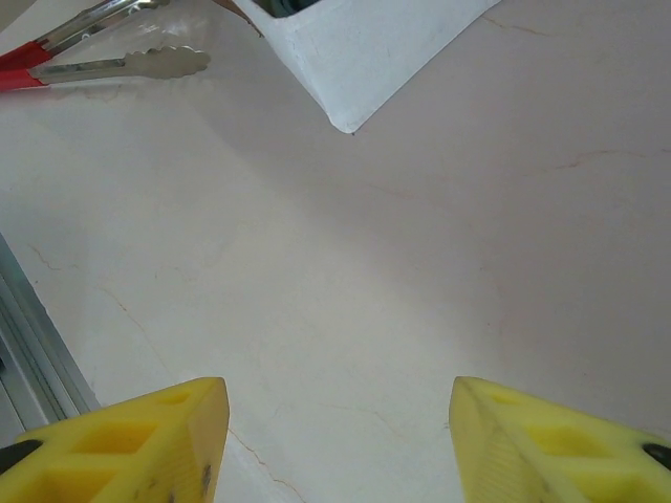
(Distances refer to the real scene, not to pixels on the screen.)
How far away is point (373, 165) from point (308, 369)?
0.494 ft

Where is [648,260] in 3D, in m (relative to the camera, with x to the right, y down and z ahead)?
(0.185, 0.005, 0.239)

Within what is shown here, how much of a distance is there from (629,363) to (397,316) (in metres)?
0.130

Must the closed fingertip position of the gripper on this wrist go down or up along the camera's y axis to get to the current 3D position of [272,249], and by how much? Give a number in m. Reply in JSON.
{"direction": "up", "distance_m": 0.035}

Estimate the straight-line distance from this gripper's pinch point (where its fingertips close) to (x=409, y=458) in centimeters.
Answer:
17.3

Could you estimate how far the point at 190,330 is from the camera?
0.295 metres

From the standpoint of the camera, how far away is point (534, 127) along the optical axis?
28.0 centimetres

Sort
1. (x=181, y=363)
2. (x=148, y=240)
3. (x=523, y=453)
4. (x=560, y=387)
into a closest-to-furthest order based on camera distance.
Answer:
(x=523, y=453) → (x=560, y=387) → (x=181, y=363) → (x=148, y=240)

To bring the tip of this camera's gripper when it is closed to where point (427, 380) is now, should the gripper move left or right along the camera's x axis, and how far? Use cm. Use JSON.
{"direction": "right", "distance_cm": 5.5}

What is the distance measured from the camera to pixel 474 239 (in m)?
0.267

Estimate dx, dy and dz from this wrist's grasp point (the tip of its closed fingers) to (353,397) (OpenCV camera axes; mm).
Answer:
(11, 57, 161)

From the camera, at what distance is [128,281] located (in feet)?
1.052

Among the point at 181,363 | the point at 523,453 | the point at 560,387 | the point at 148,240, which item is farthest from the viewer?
the point at 148,240

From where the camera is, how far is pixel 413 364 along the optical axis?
0.830 ft

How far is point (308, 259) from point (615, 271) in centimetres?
19.1

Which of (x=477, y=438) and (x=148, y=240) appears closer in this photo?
(x=477, y=438)

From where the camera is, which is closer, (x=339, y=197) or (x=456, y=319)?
(x=456, y=319)

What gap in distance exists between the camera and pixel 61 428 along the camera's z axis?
6.8cm

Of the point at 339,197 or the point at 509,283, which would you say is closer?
the point at 509,283

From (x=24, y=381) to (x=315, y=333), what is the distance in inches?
9.27

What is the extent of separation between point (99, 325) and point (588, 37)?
42.0cm

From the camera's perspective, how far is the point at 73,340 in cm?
31.7

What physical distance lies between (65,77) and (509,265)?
427 millimetres

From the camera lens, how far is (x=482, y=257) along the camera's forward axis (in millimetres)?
262

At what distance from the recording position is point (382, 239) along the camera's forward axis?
28.2 centimetres

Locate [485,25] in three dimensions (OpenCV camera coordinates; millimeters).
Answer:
(117, -174, 314)

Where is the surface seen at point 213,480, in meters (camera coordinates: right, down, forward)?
(-0.025, 0.048, 0.085)
